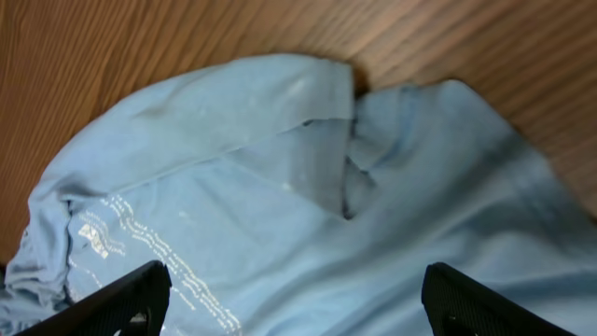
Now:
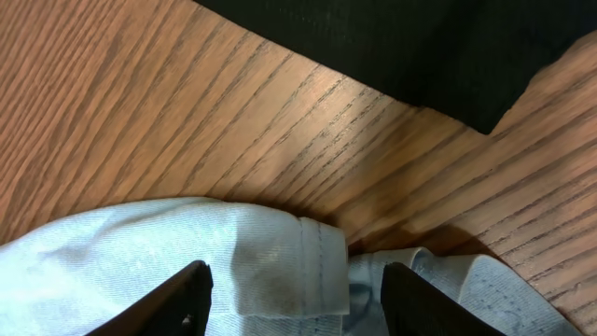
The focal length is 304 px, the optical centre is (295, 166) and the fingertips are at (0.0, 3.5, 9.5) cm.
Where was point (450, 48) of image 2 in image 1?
out of view
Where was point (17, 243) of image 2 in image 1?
[109, 112]
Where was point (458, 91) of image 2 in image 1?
out of view
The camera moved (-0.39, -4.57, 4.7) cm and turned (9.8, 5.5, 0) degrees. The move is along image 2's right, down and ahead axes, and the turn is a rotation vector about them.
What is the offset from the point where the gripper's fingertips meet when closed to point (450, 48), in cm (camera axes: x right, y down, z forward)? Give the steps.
Same point in image 1: out of view, so can't triangulate
Depth by eye ≈ 9.6 cm
Right of the camera = (x - centre x) × depth / focal length = (450 - 295) × 9.6 / 304 = 4.9 cm
Down from the camera = (y - centre y) × depth / focal length = (48 - 166) × 9.6 / 304 = -3.7 cm
Offset = (right, down, depth) - fingertips = (4.9, -3.7, 9.6) - (0.0, 3.5, 9.5) = (4.9, -7.2, 0.1) cm
Between the fingers? no
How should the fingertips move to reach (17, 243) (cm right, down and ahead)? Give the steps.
Same point in image 1: (109, 112)
Lens distortion: small
Corrected for the turn = (109, 112) rotated by (-9.8, -5.5, 0) degrees = (70, 163)
Parallax in y = 163 - 243 = -80 px
Pixels from centre = 163 - 166 = -3 px
Depth = (focal length × move down - pixels from centre × move ahead) / parallax = (304 × (-4.57) - (-3) × 4.7) / (-80) = (-1389.28 - (-14.1)) / (-80) = -1375.18 / (-80) = 17.2 cm
Right of the camera ≈ -16.0 cm
Down from the camera ≈ 4.4 cm
Offset = (right, down, depth) - fingertips = (-16.0, 4.4, 17.2) - (0.0, 3.5, 9.5) = (-16.0, 0.9, 7.7) cm
Between the fingers? no
